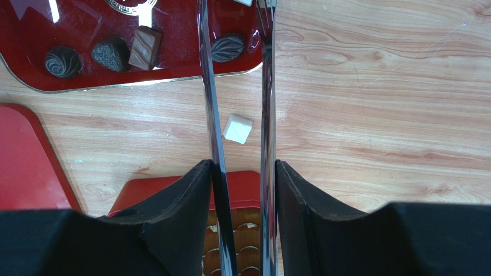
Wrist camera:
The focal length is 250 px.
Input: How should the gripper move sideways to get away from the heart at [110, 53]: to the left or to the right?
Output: right
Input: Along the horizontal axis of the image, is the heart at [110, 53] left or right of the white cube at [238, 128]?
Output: left
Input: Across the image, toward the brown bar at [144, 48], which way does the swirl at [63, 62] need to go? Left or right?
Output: right
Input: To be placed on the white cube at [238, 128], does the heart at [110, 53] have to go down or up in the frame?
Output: down
